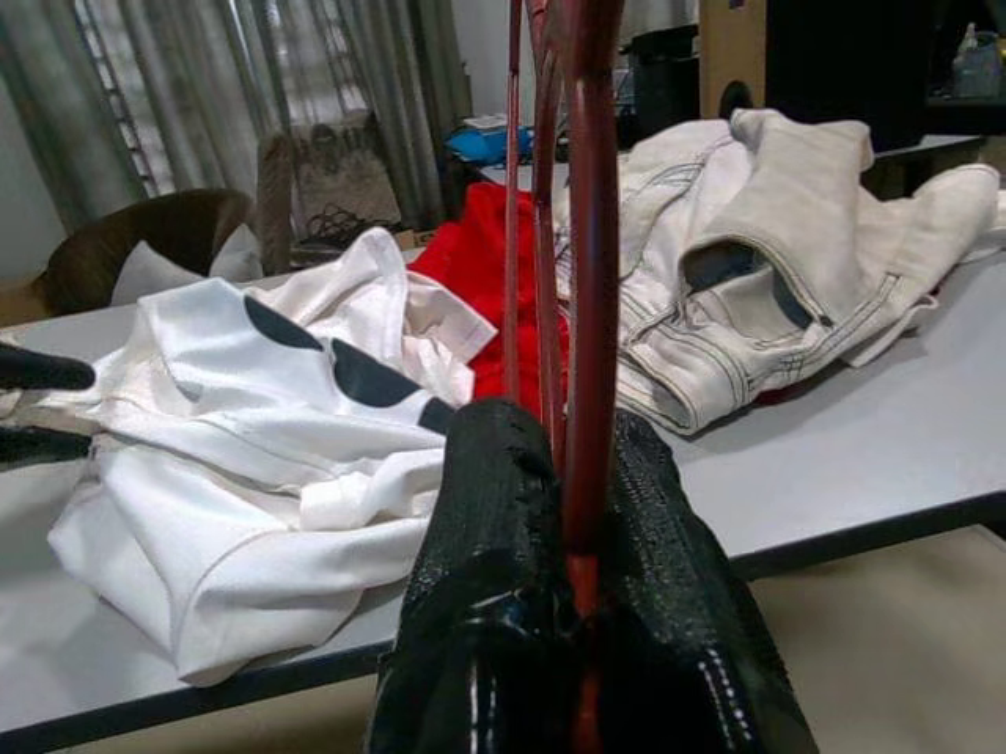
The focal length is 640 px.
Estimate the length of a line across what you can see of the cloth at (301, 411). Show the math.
Actual span ~ 25.4 cm
Endpoints: (98, 591), (442, 287)
Span in the image = sqrt((442 - 98)**2 + (591 - 287)**2) = 459 px
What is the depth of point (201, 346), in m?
0.352
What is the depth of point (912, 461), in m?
0.311
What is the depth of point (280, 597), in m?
0.242
